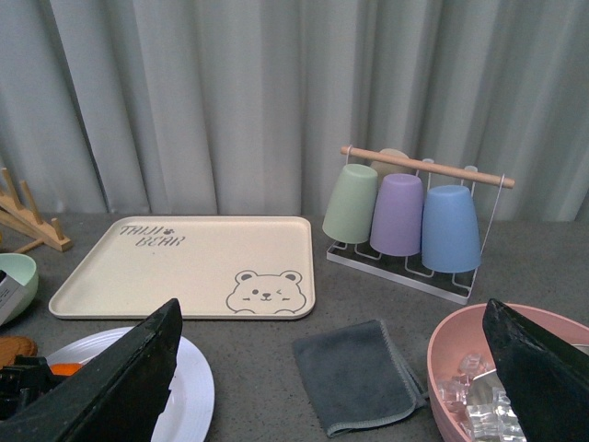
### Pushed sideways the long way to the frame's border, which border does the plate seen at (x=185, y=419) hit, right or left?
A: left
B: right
B: right

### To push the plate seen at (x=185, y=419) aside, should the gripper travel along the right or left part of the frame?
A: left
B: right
A: left

